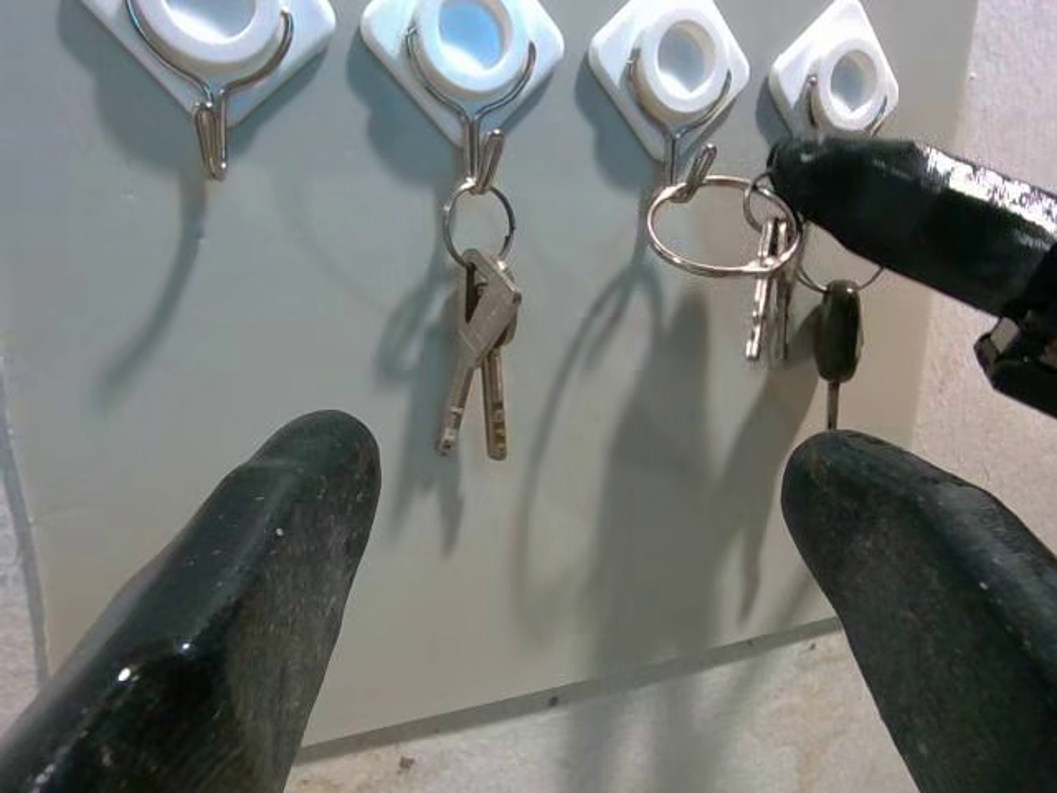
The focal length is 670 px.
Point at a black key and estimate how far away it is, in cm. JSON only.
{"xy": [839, 337], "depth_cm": 20.8}
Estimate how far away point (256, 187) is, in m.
0.156
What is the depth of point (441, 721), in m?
0.210
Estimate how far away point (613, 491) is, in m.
0.213
